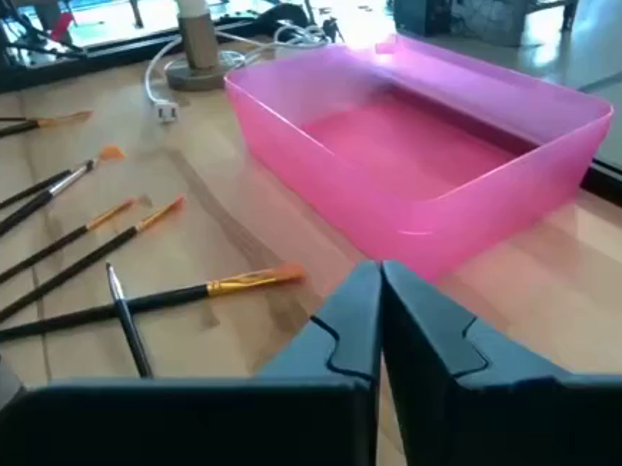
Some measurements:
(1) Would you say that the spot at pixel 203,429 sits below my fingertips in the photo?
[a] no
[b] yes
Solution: b
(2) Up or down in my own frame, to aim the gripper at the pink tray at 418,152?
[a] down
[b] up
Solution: a
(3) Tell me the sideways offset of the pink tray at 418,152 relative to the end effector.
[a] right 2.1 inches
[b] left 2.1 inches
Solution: a
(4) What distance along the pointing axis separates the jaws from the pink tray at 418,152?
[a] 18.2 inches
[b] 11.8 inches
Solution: b
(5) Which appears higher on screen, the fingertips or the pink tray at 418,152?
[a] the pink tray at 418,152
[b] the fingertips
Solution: a
